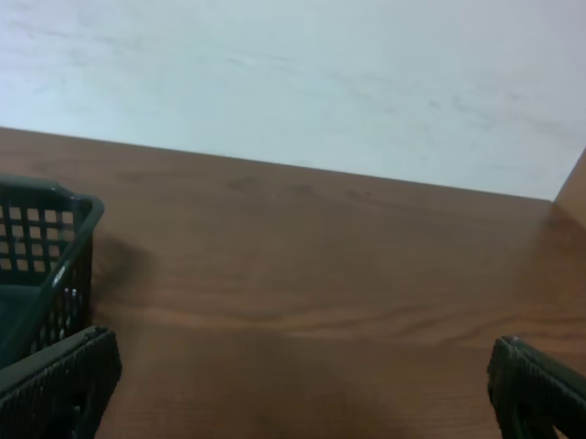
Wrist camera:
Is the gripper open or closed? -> Wide open
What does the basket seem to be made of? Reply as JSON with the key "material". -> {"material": "plastic"}
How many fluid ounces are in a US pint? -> There are 16 US fluid ounces in a US pint.
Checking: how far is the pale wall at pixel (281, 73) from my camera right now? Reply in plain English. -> Around 54.4 cm.
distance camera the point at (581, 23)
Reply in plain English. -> Looks like 52.8 cm.
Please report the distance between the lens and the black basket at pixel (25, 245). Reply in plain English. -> The depth is 31.3 cm.
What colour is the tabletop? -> Brown
